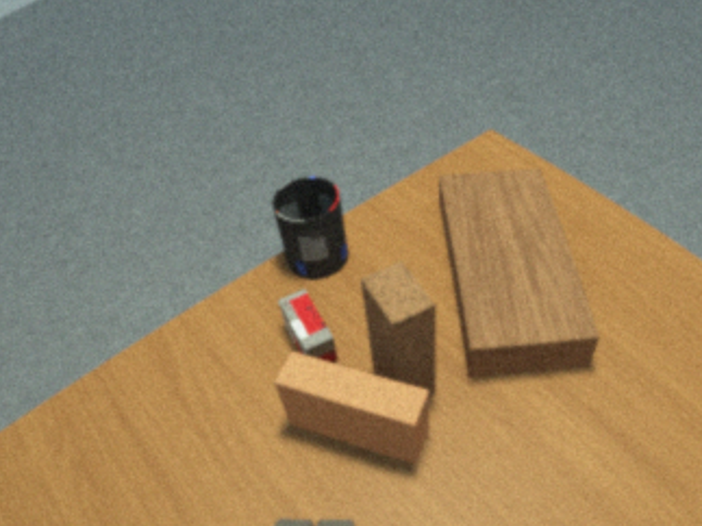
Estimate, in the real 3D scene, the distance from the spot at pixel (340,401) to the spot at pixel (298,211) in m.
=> 0.241 m
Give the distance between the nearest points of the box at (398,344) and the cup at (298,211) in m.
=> 0.118 m
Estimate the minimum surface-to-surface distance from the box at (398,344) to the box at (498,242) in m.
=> 0.032 m
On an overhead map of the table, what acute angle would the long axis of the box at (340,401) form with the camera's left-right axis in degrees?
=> 23°
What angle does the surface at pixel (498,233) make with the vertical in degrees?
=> 90°
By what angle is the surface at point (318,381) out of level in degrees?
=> 1°
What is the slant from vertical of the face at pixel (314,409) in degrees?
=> 0°
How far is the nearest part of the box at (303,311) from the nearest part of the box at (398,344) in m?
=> 0.032 m
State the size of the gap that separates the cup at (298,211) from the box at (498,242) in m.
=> 0.098 m
